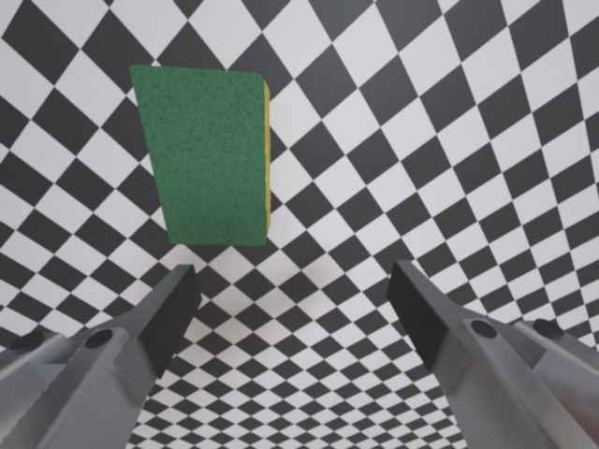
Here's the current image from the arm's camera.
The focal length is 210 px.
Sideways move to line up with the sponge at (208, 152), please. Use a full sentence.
Taken left-right from the claw, the sponge at (208, 152) is located 4.2 cm to the left.
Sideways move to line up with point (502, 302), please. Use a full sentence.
Taken left-right from the claw, point (502, 302) is located 19.6 cm to the right.
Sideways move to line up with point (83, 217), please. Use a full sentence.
Taken left-right from the claw, point (83, 217) is located 14.8 cm to the left.
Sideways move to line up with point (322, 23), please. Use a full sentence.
Taken left-right from the claw, point (322, 23) is located 1.6 cm to the right.
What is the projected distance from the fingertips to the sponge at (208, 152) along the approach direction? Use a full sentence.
Along the gripper's pointing direction, the sponge at (208, 152) lies ahead of the fingertips by 4.5 cm.
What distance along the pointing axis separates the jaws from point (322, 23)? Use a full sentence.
The forward offset of point (322, 23) from the gripper's fingertips along the gripper's axis is 8.0 cm.
